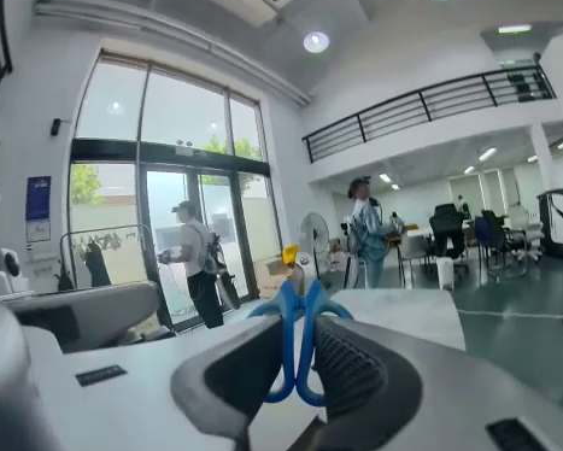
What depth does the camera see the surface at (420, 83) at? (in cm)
Roughly 258.7 centimetres from the viewpoint.
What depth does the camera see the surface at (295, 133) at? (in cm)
Roughly 458.4 centimetres from the viewpoint.
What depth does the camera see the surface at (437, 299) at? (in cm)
Roughly 62.1 centimetres from the viewpoint.
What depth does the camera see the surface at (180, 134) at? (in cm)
Roughly 273.6 centimetres from the viewpoint.
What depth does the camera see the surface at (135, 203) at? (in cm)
Roughly 215.4 centimetres from the viewpoint.
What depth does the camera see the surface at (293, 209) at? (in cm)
Roughly 411.1 centimetres from the viewpoint.
